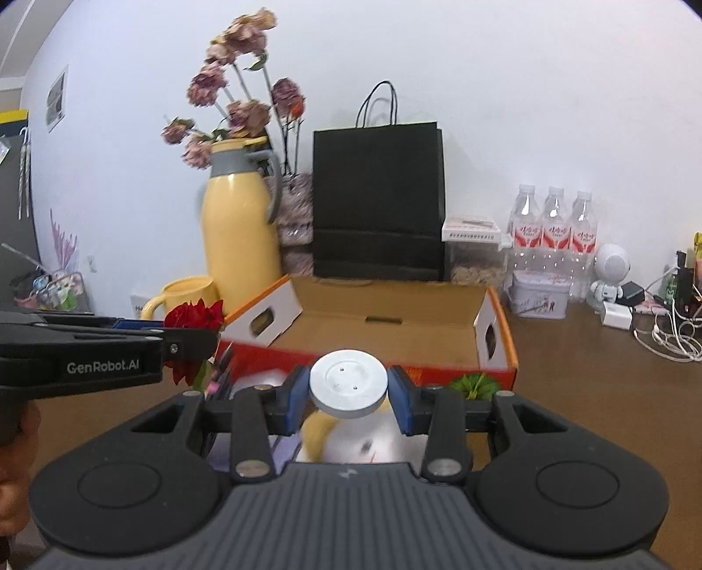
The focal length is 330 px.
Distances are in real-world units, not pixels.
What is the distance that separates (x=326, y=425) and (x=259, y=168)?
0.479 m

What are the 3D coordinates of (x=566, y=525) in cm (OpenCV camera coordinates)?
(3.5, 3.7, 3.4)

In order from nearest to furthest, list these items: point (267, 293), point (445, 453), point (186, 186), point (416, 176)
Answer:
1. point (445, 453)
2. point (267, 293)
3. point (416, 176)
4. point (186, 186)

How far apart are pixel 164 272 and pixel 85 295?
2.885 feet

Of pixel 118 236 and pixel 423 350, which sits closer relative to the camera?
pixel 423 350

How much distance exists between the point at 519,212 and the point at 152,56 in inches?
48.98

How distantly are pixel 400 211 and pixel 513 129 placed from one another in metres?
0.297

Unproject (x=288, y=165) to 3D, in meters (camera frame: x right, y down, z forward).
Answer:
(-0.121, -0.258, 0.612)

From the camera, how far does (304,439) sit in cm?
23.9

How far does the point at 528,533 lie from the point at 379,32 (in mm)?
799

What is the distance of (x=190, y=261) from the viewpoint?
979 millimetres

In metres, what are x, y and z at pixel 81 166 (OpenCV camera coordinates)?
(-1.307, -0.621, 1.105)

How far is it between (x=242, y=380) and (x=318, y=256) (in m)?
0.389

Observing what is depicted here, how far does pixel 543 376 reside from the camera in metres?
0.353

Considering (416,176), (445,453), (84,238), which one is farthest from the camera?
(84,238)

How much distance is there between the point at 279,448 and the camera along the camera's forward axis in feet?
0.819

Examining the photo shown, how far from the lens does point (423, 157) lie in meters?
0.518

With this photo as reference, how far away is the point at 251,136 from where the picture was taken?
0.544m

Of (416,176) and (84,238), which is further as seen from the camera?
(84,238)

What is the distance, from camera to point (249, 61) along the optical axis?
2.141 ft

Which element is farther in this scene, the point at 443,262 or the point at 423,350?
the point at 443,262

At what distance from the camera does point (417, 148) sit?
520 mm

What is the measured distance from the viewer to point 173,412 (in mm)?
77
